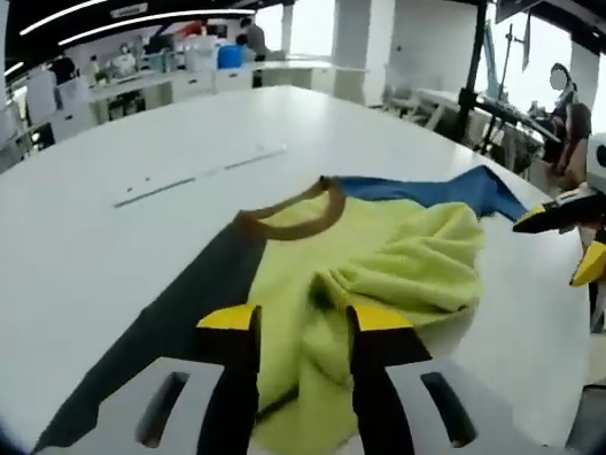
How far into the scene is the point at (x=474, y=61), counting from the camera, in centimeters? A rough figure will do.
Approximately 50 centimeters.

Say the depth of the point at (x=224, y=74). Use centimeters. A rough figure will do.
It's about 183 centimeters away.

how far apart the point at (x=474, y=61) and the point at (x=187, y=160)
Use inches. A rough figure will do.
34 inches or so.

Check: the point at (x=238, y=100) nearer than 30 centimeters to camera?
No

